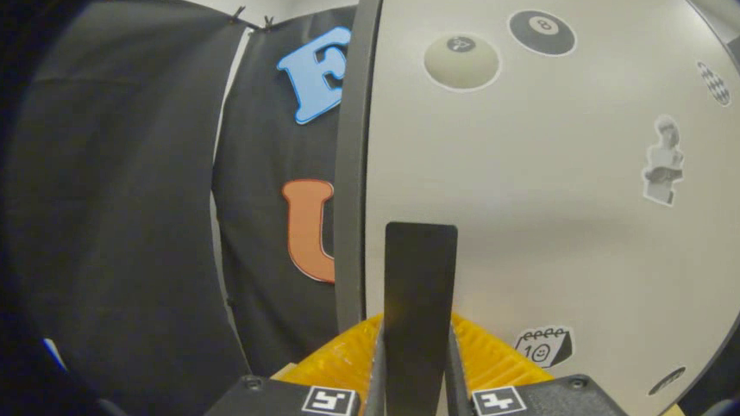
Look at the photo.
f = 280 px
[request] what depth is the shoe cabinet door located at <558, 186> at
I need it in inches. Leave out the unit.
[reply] 4.8
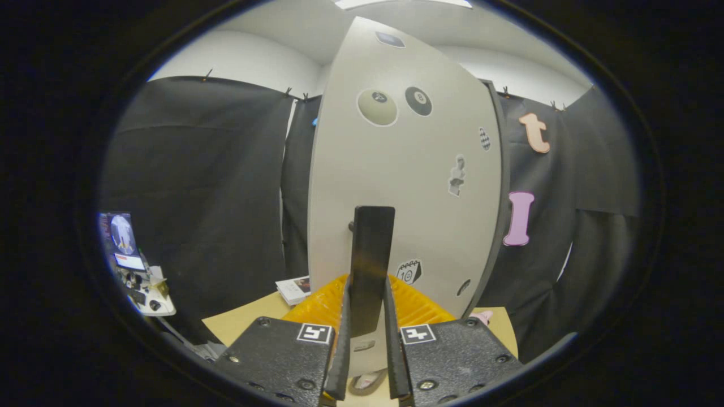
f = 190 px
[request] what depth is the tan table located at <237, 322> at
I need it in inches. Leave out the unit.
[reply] 17.8
